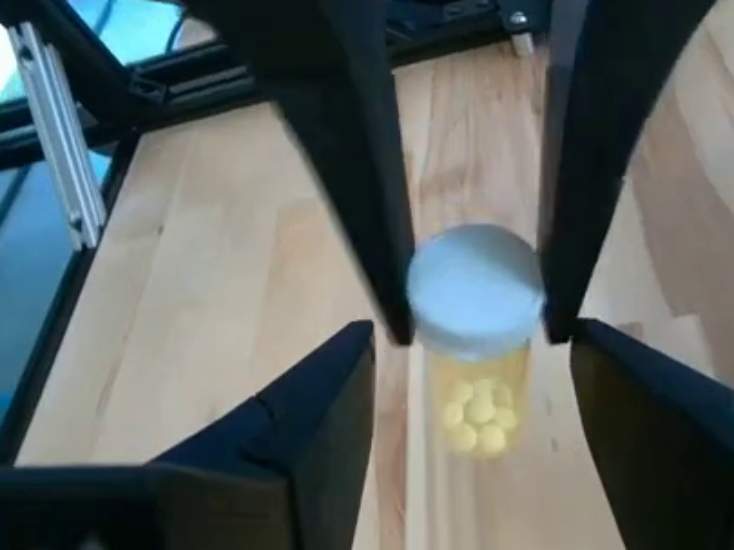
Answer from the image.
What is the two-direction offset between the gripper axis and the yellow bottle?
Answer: 0.1 inches to the left, then 0.7 inches up
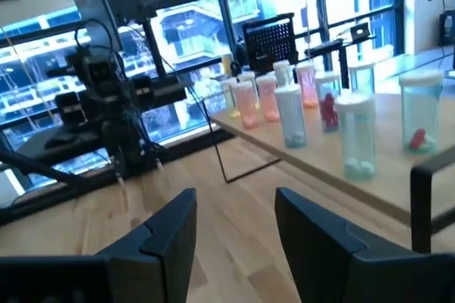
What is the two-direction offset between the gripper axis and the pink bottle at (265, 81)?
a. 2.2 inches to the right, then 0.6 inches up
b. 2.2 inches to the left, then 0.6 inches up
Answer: a
